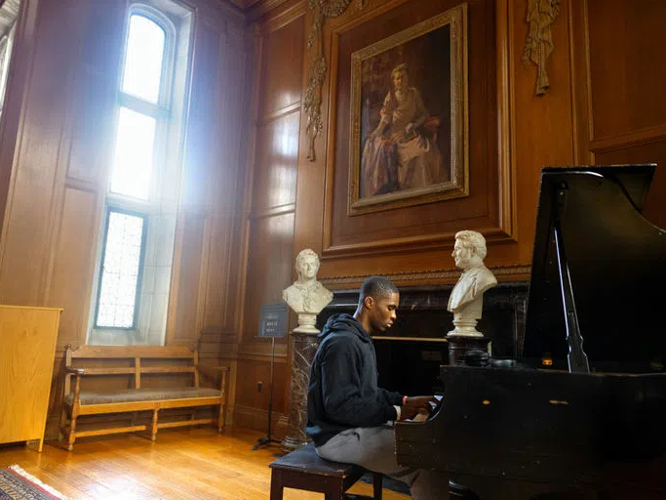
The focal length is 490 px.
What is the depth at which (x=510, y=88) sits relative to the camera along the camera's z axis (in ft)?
13.1

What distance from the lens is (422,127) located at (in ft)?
14.9

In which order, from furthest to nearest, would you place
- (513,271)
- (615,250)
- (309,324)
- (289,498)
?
(309,324) → (513,271) → (289,498) → (615,250)

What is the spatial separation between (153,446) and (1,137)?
3.49 meters

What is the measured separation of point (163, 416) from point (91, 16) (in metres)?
4.27

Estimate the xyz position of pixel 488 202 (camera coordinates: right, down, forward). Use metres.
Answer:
(1.27, -0.39, 4.03)

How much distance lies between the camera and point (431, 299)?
407 cm

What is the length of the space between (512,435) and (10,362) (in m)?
3.92

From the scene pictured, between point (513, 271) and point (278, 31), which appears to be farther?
point (278, 31)

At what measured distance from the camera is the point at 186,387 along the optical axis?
5.37 metres

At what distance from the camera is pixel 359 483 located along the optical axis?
3525mm

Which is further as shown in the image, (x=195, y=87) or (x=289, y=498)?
(x=195, y=87)

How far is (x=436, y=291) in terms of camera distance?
4.06 metres

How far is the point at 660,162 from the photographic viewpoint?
3.25 metres

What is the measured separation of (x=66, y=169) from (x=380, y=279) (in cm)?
392

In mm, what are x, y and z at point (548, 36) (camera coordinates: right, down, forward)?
(1682, -1662, 3835)

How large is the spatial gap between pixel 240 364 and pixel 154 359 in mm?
952

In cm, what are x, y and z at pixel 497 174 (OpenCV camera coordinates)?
(133, -61, 398)

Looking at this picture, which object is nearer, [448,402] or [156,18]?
[448,402]

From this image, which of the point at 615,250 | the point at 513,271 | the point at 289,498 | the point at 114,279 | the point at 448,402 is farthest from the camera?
the point at 114,279

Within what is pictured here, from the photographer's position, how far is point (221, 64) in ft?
20.6

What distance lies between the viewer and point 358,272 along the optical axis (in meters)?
4.76

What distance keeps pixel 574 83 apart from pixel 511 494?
10.4 ft
